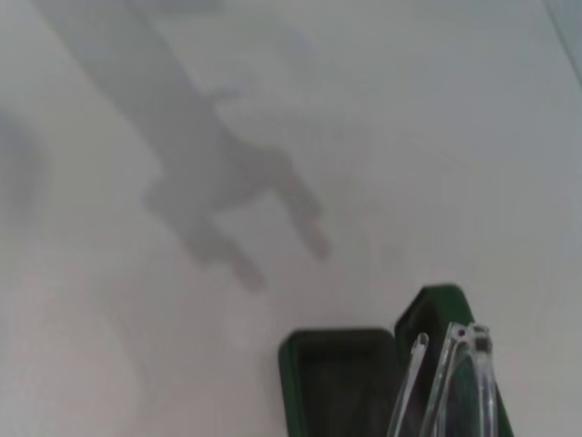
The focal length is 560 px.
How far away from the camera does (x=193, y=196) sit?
1.102 feet

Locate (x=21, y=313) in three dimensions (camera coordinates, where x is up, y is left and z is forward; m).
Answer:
(-0.044, 0.125, 0.265)

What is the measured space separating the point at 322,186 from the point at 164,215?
0.11 m

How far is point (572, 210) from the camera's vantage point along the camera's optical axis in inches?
18.00

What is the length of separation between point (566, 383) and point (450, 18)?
1.195 ft

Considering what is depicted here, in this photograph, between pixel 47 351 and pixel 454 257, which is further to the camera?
pixel 454 257

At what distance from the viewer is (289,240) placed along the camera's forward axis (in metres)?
0.34

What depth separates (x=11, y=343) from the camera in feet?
0.84

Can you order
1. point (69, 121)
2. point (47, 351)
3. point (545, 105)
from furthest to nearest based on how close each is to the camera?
point (545, 105) → point (69, 121) → point (47, 351)

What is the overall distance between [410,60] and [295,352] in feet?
1.03

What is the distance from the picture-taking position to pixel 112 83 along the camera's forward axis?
362 millimetres

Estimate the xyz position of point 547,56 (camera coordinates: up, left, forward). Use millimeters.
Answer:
(169, -266, 587)

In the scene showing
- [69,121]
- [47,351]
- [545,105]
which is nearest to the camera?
[47,351]

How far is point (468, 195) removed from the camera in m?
0.42

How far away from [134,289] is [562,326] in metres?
0.28

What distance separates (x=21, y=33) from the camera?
357 mm

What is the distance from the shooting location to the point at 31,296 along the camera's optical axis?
0.27 m

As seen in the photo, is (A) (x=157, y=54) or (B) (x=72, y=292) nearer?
(B) (x=72, y=292)

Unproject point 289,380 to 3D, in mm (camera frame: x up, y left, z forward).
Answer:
(-80, 1, 276)

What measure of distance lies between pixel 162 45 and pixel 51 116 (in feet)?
0.34

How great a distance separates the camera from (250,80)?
0.41 metres

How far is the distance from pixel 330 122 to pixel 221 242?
5.65 inches

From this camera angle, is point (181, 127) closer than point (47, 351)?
No
